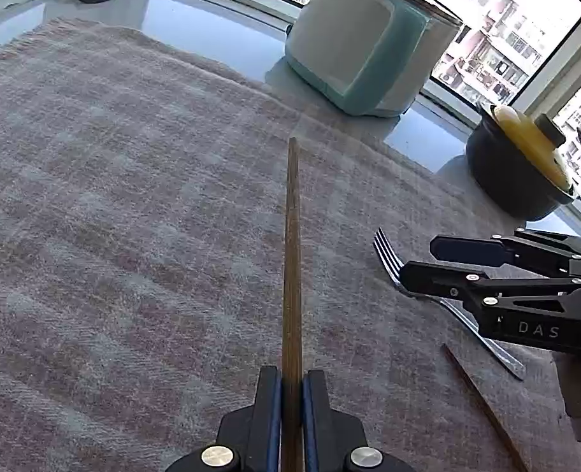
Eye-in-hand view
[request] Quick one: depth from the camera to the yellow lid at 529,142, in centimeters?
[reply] Roughly 39.7 cm.
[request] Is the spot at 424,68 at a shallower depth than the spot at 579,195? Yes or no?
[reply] Yes.
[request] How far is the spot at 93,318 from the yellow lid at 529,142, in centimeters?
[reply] Roughly 46.8 cm.
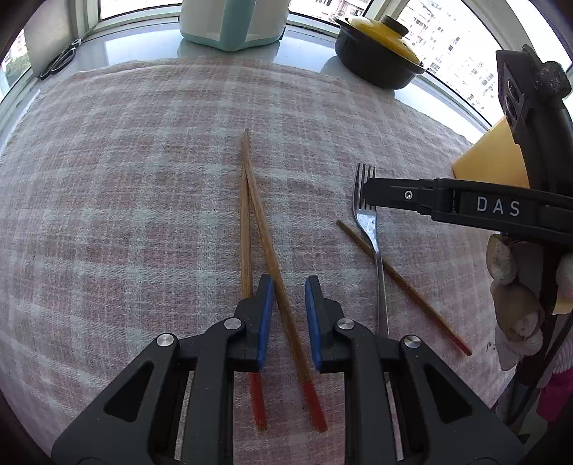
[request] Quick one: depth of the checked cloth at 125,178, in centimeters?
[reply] Roughly 12.9 cm.
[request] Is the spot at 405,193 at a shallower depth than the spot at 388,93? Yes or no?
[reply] Yes.
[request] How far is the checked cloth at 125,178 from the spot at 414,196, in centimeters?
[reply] Roughly 19.2 cm.
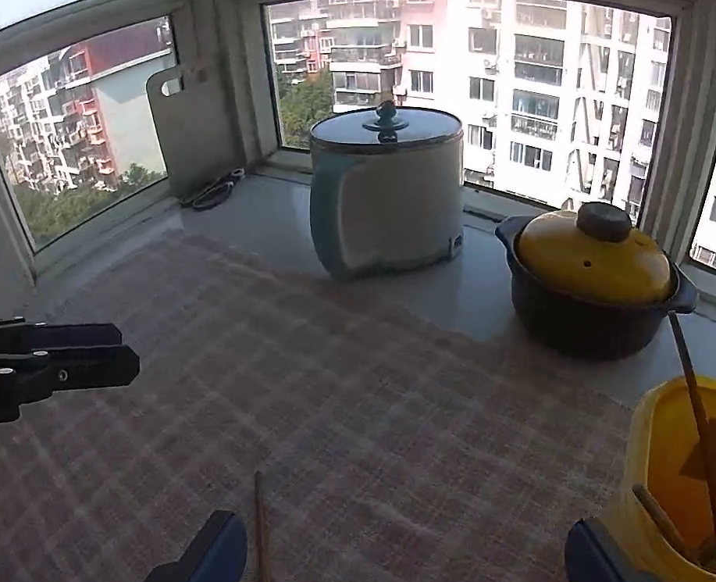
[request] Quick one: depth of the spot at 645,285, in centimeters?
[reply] Roughly 35.2 cm.
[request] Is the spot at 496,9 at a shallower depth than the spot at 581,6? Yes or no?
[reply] No.
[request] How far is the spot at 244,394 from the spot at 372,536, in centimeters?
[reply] Roughly 17.7 cm.
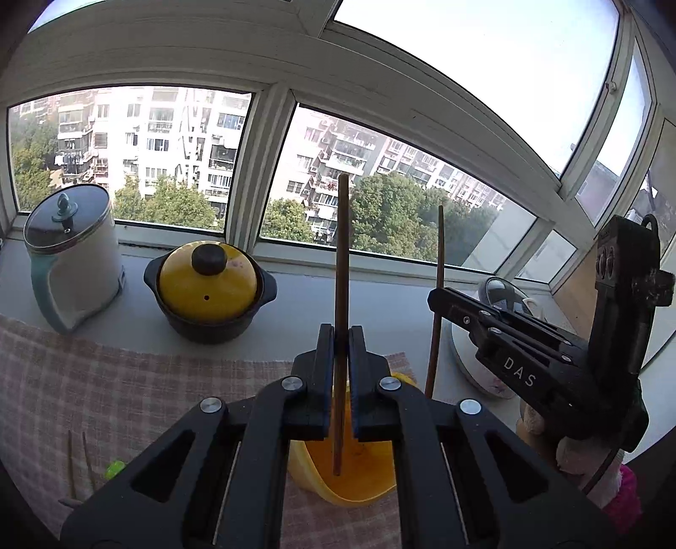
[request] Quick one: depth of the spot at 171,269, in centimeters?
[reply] Roughly 30.5 cm.
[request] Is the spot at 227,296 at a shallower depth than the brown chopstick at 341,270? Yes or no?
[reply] No.
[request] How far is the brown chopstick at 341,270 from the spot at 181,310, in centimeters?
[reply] Roughly 26.2 cm.
